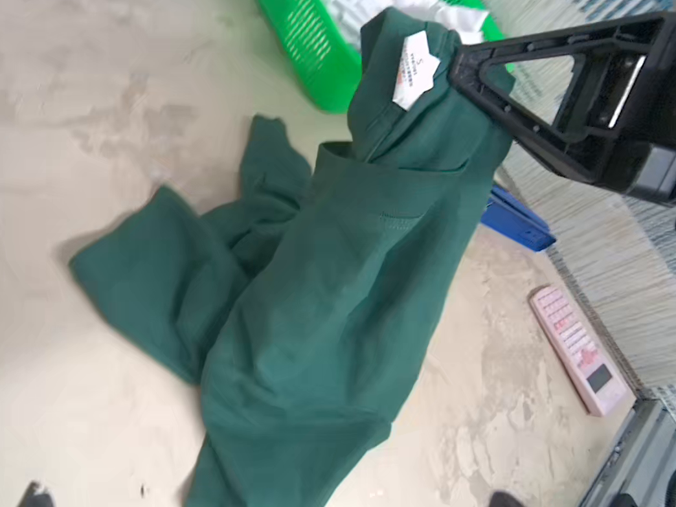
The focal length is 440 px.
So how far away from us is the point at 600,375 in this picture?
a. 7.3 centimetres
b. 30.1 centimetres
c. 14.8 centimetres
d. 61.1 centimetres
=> d
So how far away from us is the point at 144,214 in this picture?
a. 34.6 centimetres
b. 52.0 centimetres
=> a
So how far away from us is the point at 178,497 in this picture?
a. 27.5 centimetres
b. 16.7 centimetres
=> a
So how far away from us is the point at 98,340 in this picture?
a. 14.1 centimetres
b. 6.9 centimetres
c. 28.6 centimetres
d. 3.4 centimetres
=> c
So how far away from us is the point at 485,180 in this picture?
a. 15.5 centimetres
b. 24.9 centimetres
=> b
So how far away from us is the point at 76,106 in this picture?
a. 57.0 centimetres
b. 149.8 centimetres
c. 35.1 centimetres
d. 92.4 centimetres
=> c
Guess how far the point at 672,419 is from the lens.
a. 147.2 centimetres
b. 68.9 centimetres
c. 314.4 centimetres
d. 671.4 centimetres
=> b
